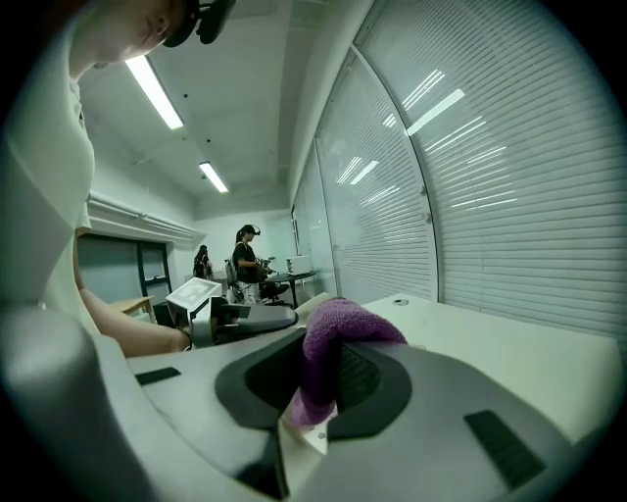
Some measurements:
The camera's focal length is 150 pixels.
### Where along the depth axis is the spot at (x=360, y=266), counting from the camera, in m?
1.05

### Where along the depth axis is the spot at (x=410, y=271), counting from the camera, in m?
0.60

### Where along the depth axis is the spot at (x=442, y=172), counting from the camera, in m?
0.39

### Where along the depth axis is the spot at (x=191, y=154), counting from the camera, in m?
2.16

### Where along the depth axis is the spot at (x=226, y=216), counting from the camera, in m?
4.05

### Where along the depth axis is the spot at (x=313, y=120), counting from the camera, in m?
1.39

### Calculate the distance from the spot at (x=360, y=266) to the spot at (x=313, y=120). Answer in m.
1.74

